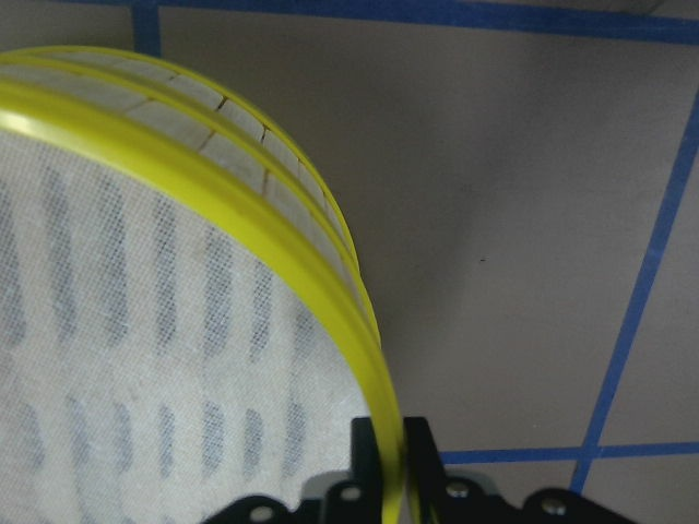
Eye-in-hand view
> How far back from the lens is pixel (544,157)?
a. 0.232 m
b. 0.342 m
a
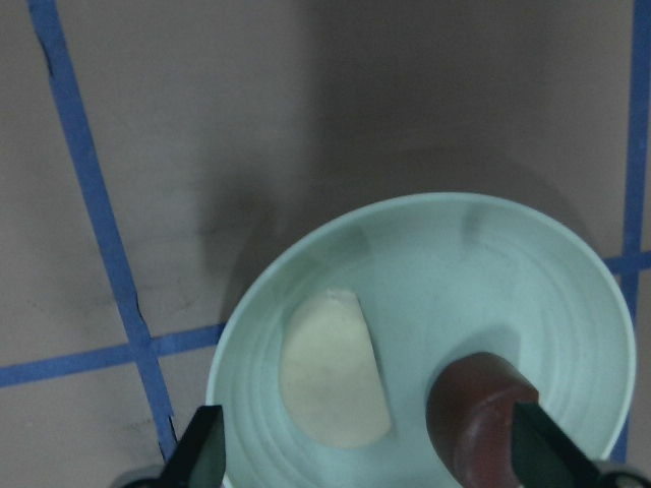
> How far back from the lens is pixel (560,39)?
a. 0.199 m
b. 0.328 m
a
